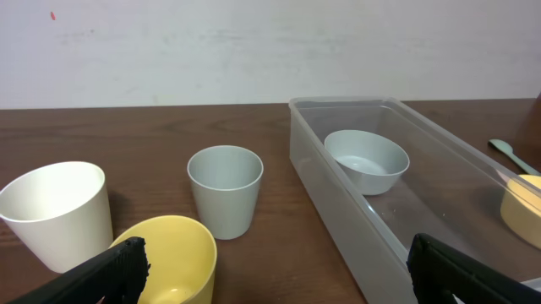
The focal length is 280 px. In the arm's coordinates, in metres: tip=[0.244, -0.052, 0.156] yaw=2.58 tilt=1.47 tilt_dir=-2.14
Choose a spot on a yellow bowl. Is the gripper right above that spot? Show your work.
Yellow bowl: pixel (521, 203)
Going straight down, the gripper lands: below the picture
Gap right in the picture ≈ 0.257 m
Gap up in the picture ≈ 0.139 m
Picture right, in the arm's axes = (cos(yaw), sin(yaw)) = (cos(2.58), sin(2.58)) = (-0.846, 0.533)
Picture up, in the arm's axes = (-sin(yaw), cos(yaw)) = (-0.533, -0.846)
Move = gap right × picture right + gap up × picture up = 0.257 × (-0.846, 0.533) + 0.139 × (-0.533, -0.846) = (-0.292, 0.019) m
New position = tip + move = (0.244, -0.052) + (-0.292, 0.019) = (-0.048, -0.033) m
Length of the move = √((-0.292)² + 0.019²) = 0.293 m
Lined up (within 0.02 m)? 0.293 ≥ 0.02, so no
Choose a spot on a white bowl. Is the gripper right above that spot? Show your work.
White bowl: pixel (373, 160)
Going straight down, the gripper lands: below the picture
Gap right in the picture ≈ 0.172 m
Gap up in the picture ≈ 0.292 m
Picture right, in the arm's axes = (cos(yaw), sin(yaw)) = (cos(2.58), sin(2.58)) = (-0.846, 0.533)
Picture up, in the arm's axes = (-sin(yaw), cos(yaw)) = (-0.533, -0.846)
Move = gap right × picture right + gap up × picture up = 0.172 × (-0.846, 0.533) + 0.292 × (-0.533, -0.846) = (-0.301, -0.155) m
New position = tip + move = (0.244, -0.052) + (-0.301, -0.155) = (-0.057, -0.207) m
Length of the move = √((-0.301)² + (-0.155)²) = 0.339 m
Lined up (within 0.02 m)? 0.339 ≥ 0.02, so no
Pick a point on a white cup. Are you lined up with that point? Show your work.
White cup: pixel (51, 207)
Going straight down, the gripper lands: below the picture
Gap right in the picture ≈ -0.204 m
Gap up in the picture ≈ 0.136 m
Picture right, in the arm's axes = (cos(yaw), sin(yaw)) = (cos(2.58), sin(2.58)) = (-0.846, 0.533)
Picture up, in the arm's axes = (-sin(yaw), cos(yaw)) = (-0.533, -0.846)
Move = gap right × picture right + gap up × picture up = -0.204 × (-0.846, 0.533) + 0.136 × (-0.533, -0.846) = (0.100, -0.224) m
New position = tip + move = (0.244, -0.052) + (0.100, -0.224) = (0.344, -0.276) m
Length of the move = √(0.100² + (-0.224)²) = 0.245 m
Lined up (within 0.02 m)? 0.245 ≥ 0.02, so no
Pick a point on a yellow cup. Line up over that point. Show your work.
Yellow cup: pixel (181, 252)
Going straight down, the gripper lands: below the picture
Gap right in the picture ≈ -0.064 m
Gap up in the picture ≈ 0.091 m
Picture right, in the arm's axes = (cos(yaw), sin(yaw)) = (cos(2.58), sin(2.58)) = (-0.846, 0.533)
Picture up, in the arm's axes = (-sin(yaw), cos(yaw)) = (-0.533, -0.846)
Move = gap right × picture right + gap up × picture up = -0.064 × (-0.846, 0.533) + 0.091 × (-0.533, -0.846) = (0.006, -0.111) m
New position = tip + move = (0.244, -0.052) + (0.006, -0.111) = (0.250, -0.163) m
Length of the move = √(0.006² + (-0.111)²) = 0.111 m
Lined up before moving (within 0.02 m)? 0.111 ≥ 0.02, so no
